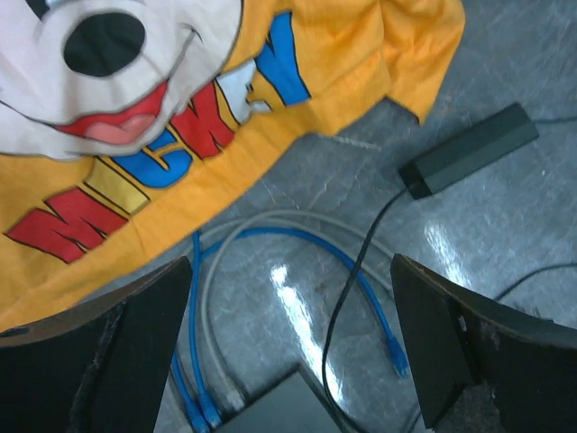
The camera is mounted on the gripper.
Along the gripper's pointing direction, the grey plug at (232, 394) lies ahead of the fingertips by 6 mm.
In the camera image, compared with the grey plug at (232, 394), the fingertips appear higher.
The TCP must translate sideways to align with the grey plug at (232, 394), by 59 mm left.
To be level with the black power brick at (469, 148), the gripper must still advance 160 mm.
